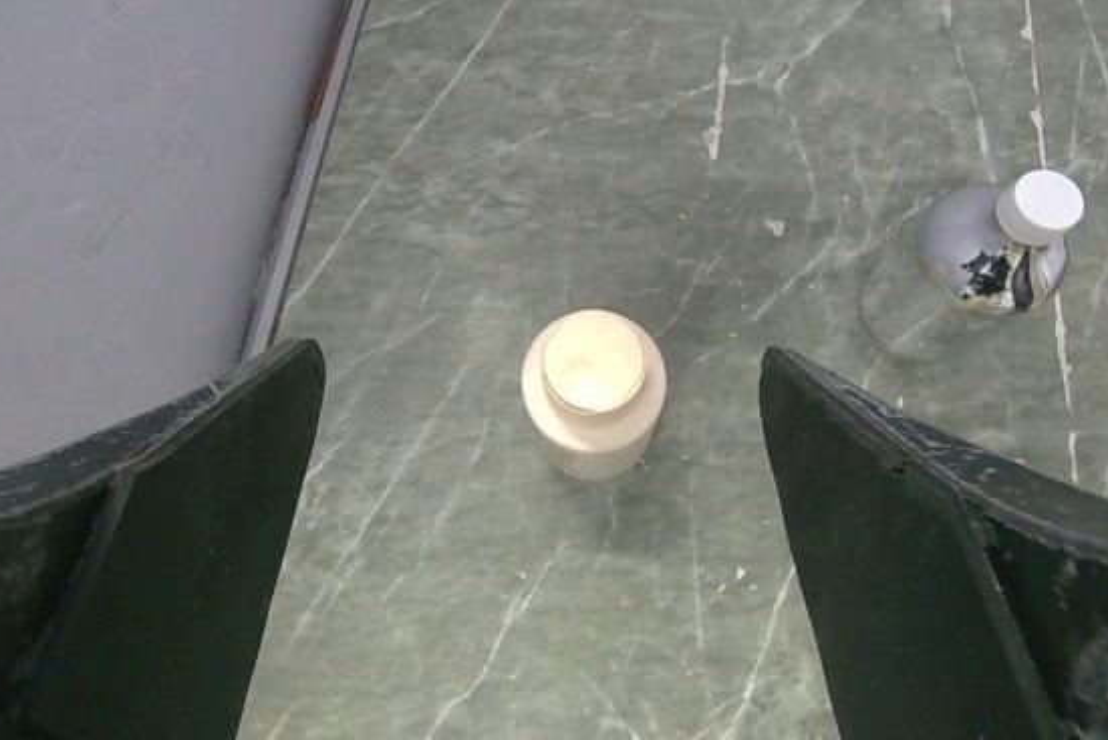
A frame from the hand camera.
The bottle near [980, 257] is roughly 6.7 centimeters across.
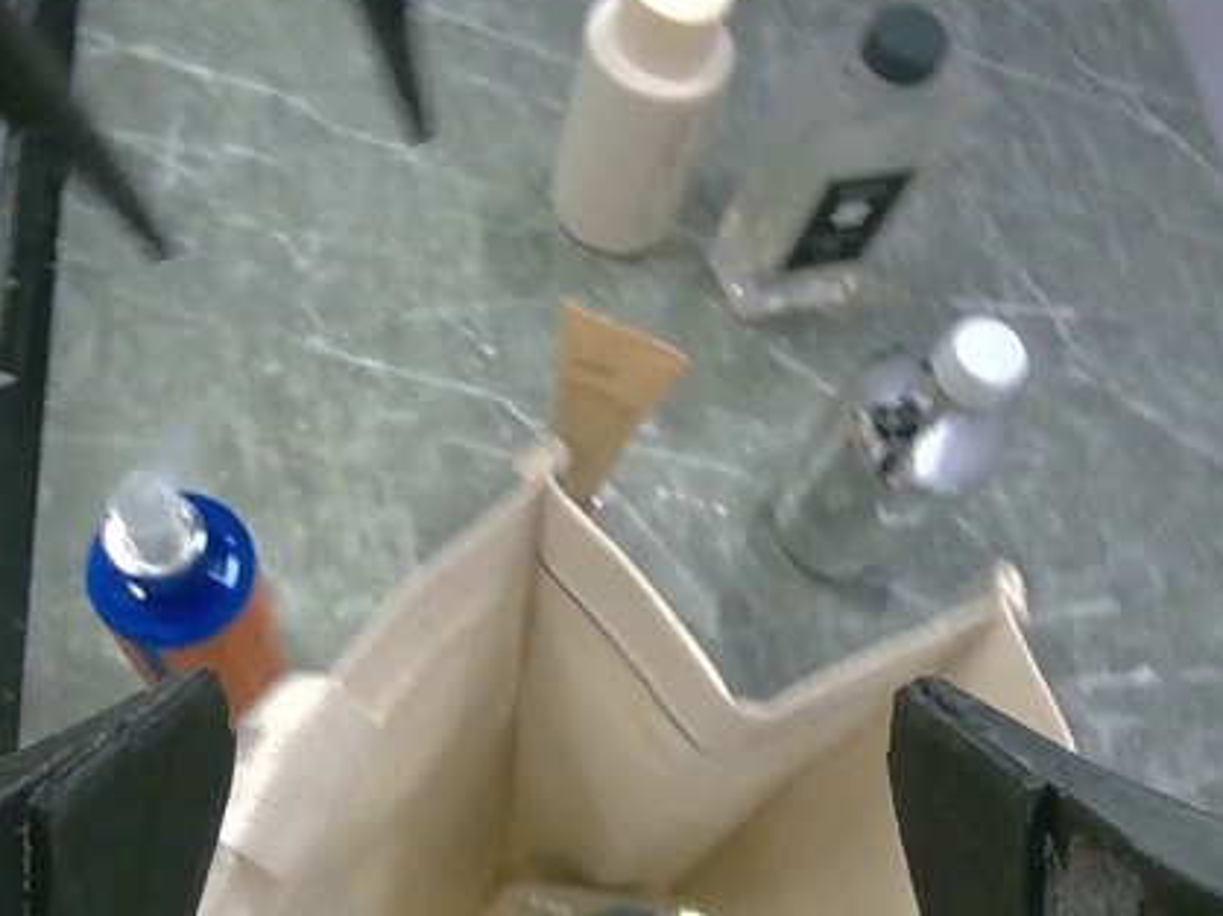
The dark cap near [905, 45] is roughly 3.4 centimeters across.
